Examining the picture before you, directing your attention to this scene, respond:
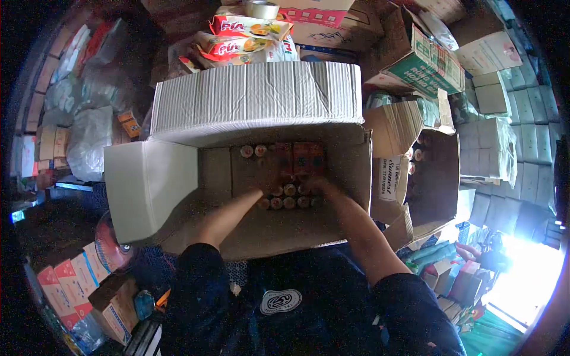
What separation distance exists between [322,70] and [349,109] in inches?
4.00

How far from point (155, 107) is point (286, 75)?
0.298 meters

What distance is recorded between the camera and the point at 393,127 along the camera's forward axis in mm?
418

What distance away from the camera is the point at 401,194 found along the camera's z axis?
444mm

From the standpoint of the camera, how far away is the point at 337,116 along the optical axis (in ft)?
1.169

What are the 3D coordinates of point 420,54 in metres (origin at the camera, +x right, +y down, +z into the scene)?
(0.491, -0.472, 0.422)

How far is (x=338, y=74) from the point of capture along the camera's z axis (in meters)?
0.327

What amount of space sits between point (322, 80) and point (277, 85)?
3.71 inches

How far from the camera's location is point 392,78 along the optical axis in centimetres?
64.5

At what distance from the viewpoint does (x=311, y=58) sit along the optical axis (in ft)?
2.323

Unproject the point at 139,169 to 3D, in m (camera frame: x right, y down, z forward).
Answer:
(-0.330, -0.024, 0.301)

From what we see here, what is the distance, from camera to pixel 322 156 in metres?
0.605

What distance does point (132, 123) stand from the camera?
1.023 meters

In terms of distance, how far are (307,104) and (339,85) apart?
0.084 meters

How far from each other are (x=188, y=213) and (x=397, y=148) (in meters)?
0.597

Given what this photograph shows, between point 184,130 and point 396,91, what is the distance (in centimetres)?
97.2

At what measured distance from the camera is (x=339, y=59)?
0.717m

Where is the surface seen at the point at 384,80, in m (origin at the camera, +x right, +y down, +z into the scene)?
(0.457, -0.477, 0.691)
